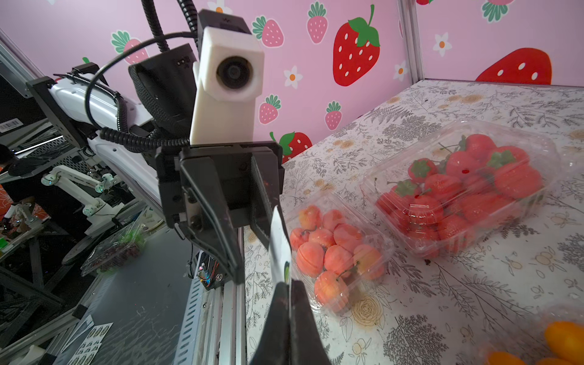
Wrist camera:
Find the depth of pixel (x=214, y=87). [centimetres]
About 12.5 centimetres.
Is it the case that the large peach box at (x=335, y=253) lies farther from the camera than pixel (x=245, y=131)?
Yes.
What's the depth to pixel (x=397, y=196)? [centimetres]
About 31.1 centimetres.
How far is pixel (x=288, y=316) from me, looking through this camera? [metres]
About 0.075 metres.
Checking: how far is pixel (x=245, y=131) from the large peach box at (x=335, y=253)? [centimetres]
About 22.6 centimetres.
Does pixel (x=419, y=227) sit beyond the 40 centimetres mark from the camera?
No.
